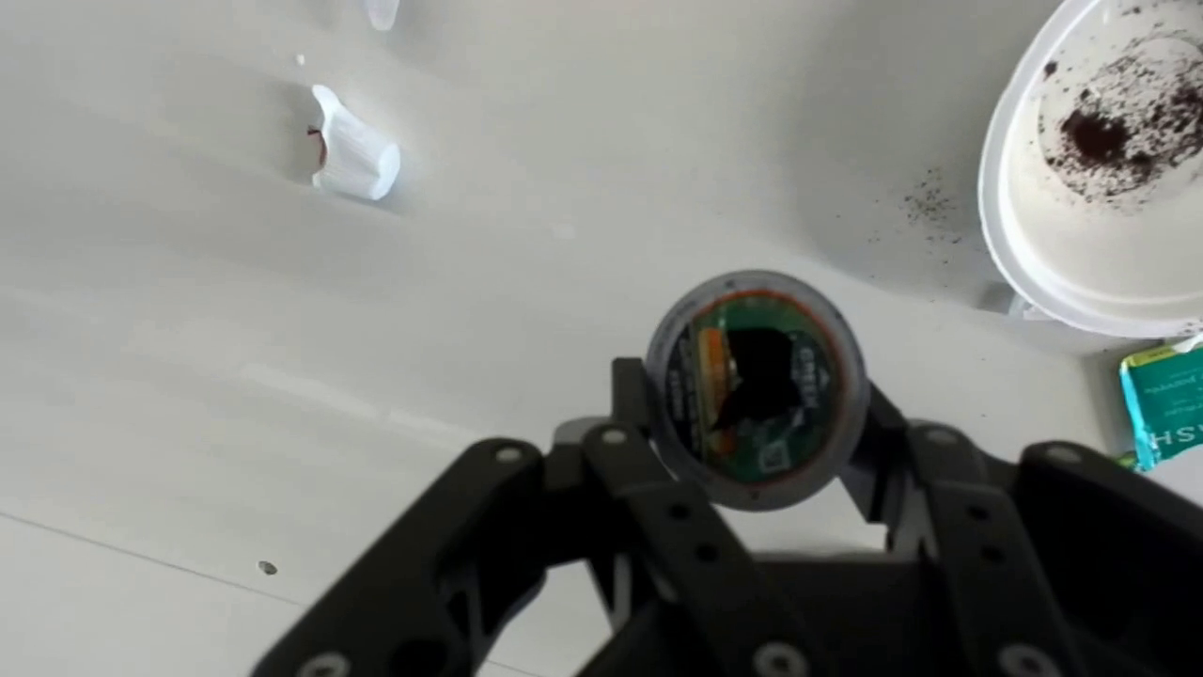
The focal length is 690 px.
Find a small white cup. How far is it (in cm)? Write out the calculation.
Pixel: (359, 149)
Opposite edges: (322, 142), (395, 144)
Span in the image = √((395 - 322)² + (144 - 142)²) = 73 px
Physical span ≈ 3.0 cm
Distance = focal length · physical span / span in the image = 690 · 3.0 / 73 = 28.4 cm
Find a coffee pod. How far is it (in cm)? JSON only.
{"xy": [757, 390], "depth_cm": 14.8}
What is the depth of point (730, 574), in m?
0.083
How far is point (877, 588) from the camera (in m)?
0.091
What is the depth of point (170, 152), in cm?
32.5
